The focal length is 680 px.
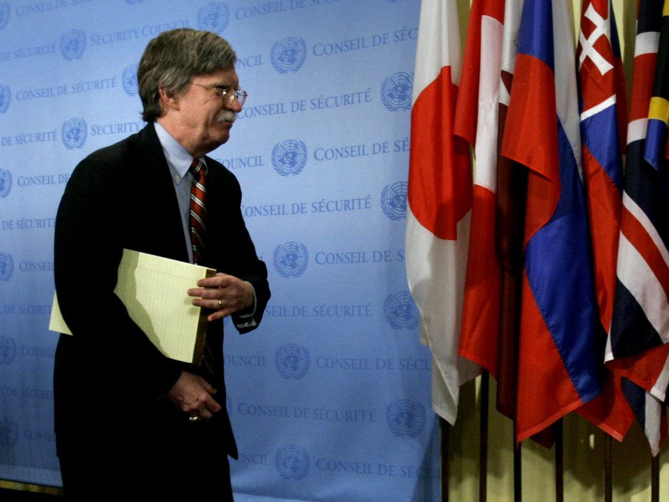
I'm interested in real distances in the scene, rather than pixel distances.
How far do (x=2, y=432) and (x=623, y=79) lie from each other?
9.52ft

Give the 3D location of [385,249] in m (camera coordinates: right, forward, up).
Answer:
(0.18, 2.47, 0.01)

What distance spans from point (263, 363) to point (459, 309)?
86 cm

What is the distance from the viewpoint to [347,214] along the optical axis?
2521 millimetres

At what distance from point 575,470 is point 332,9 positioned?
182 cm

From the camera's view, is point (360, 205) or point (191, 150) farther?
point (360, 205)

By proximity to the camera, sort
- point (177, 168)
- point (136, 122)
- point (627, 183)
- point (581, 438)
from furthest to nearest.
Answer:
point (136, 122), point (581, 438), point (627, 183), point (177, 168)

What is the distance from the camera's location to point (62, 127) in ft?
9.74

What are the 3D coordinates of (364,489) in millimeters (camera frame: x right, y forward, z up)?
(104, 2459, -851)

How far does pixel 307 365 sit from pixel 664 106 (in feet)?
4.71

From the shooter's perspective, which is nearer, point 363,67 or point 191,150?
point 191,150

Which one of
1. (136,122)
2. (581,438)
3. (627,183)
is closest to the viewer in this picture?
(627,183)

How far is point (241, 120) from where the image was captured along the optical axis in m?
2.68

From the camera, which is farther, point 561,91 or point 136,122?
point 136,122

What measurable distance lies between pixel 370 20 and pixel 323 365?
127 cm

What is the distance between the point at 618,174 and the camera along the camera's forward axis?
203cm

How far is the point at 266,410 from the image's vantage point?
2637 mm

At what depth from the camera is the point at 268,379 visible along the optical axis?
104 inches

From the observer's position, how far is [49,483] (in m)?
2.92

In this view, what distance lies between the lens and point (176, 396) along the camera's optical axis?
1349mm

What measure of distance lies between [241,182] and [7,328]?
1361mm

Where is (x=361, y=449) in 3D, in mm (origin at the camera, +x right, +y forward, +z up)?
(93, 2478, -713)

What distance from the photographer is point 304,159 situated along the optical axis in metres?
2.58
